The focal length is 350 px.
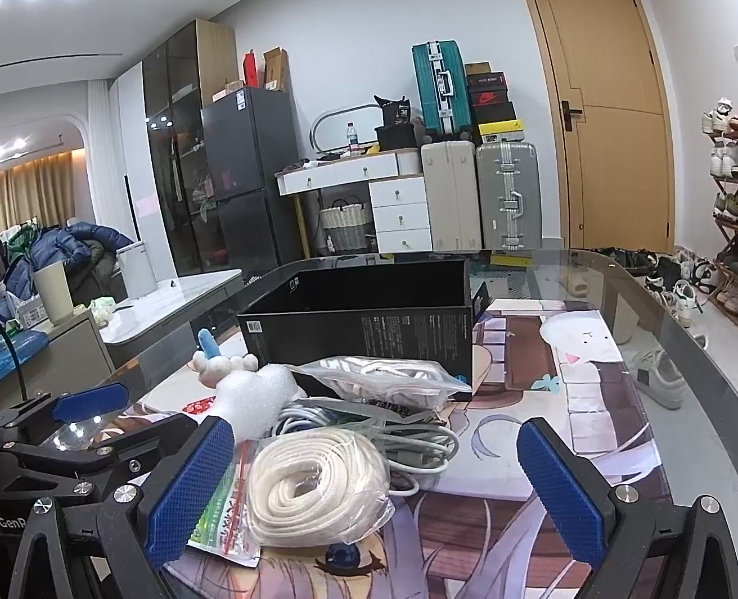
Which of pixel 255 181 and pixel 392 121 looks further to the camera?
pixel 255 181

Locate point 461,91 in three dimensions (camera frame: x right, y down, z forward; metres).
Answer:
(0.512, -1.194, 1.657)

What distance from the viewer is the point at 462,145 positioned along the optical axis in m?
1.732

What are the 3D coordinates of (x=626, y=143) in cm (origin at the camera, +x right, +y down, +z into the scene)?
(172.4, -110.5, 168.3)

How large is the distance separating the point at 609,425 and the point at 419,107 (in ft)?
7.119

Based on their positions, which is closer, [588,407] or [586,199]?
[588,407]

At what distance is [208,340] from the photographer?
0.236 metres

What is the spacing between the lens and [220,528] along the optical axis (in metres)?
0.139

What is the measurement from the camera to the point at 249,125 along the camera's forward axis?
206.2cm

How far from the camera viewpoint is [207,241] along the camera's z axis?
2679 millimetres

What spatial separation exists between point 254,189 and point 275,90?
82.0cm

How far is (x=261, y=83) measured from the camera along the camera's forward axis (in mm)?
2324

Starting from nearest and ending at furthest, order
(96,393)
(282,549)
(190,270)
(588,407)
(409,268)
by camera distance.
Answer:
(282,549), (96,393), (588,407), (409,268), (190,270)

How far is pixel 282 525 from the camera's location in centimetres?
12.2

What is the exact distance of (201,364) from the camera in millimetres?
226

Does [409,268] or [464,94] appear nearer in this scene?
[409,268]

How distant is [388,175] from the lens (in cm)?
195.0

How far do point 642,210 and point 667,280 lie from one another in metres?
0.945

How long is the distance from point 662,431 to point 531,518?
0.388ft

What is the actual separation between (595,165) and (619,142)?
0.880 feet

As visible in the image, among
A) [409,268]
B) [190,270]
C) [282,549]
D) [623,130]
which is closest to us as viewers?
[282,549]

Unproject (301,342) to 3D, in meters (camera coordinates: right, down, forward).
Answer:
(-0.049, 0.031, 0.245)

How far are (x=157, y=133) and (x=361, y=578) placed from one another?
11.164ft
